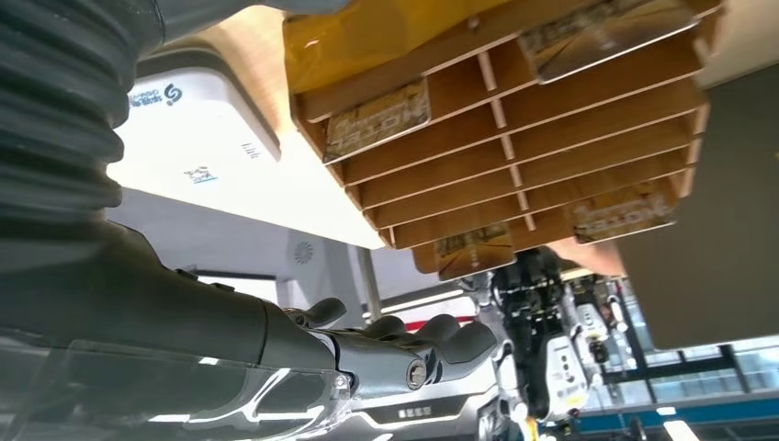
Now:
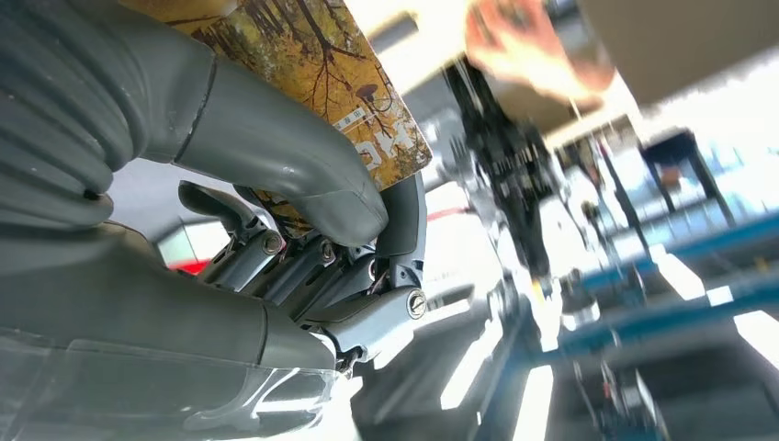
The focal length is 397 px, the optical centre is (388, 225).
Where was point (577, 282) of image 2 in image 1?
[574, 423]
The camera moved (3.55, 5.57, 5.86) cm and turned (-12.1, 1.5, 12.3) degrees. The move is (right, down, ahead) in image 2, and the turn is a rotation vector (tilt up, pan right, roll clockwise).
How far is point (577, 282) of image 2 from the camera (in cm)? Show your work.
Match in image 1: (574, 423)
Lens distortion: small
With the camera's turn undone = (574, 423) rotated by (12.1, -1.5, -12.3) degrees = (576, 288)
Shift in y = 288 − 282 = 6 px, too small to triangulate
Depth ≈ 221.3 cm
